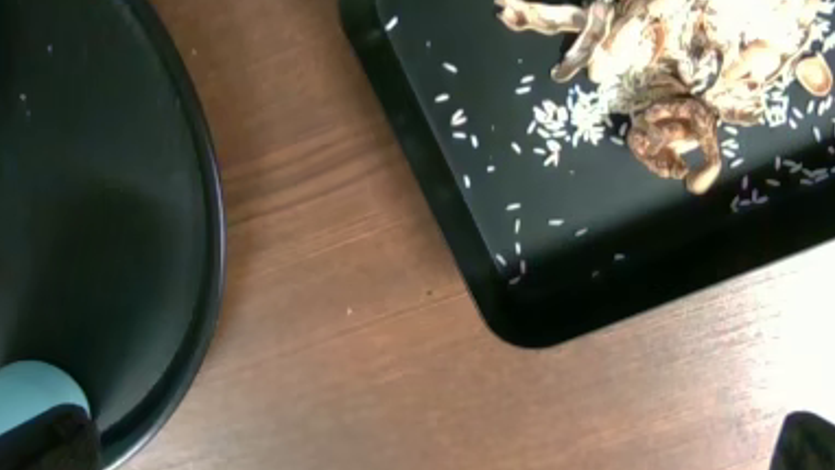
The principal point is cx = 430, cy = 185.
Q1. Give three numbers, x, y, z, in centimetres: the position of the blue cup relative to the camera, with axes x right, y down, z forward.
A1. (-20.1, 10.0, 35.2)

